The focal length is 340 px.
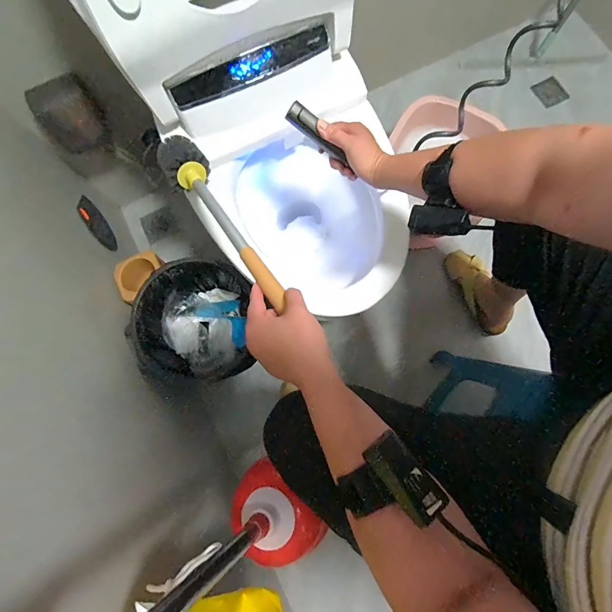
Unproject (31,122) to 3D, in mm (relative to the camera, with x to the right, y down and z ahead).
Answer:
(-553, -370, 695)

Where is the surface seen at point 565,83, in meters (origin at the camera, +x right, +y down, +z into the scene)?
(0.862, -0.740, 1.148)

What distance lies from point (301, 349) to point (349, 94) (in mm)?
573

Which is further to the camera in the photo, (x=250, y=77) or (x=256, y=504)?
(x=250, y=77)

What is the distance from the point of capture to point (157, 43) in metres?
0.490

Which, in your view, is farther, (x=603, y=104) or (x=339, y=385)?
(x=603, y=104)

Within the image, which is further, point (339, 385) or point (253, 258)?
point (253, 258)

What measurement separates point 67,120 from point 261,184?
16.90 inches

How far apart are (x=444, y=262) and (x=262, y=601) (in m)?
0.820

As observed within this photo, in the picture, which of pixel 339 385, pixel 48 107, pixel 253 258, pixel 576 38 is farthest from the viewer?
pixel 576 38

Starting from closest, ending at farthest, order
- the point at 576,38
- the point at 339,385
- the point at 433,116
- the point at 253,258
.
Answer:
the point at 339,385, the point at 253,258, the point at 433,116, the point at 576,38

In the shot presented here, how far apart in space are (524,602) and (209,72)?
770 millimetres

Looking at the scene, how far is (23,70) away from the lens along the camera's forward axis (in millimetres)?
650

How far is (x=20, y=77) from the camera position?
25.66 inches

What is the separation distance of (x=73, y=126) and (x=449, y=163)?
79.4 centimetres

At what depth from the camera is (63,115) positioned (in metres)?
0.731

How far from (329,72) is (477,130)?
453mm

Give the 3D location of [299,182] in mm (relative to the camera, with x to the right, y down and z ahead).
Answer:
(-15, -295, 822)

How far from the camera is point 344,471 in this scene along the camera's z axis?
31.9cm

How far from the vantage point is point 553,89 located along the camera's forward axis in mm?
1150

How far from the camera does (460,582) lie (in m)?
0.278

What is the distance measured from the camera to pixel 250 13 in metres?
0.532

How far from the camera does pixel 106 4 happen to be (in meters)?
0.435
